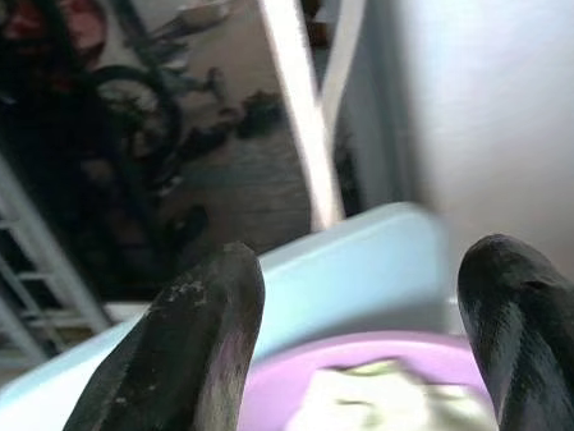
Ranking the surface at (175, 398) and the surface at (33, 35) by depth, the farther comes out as the surface at (33, 35).
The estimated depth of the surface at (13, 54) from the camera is 95.8 cm.
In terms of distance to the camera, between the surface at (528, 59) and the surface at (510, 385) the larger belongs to the surface at (528, 59).
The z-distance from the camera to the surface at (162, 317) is 7.1 cm.
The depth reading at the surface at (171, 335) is 6.7 cm.
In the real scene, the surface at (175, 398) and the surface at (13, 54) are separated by 105.6 cm, point to point.
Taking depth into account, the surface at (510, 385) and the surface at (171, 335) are 5.0 cm apart.
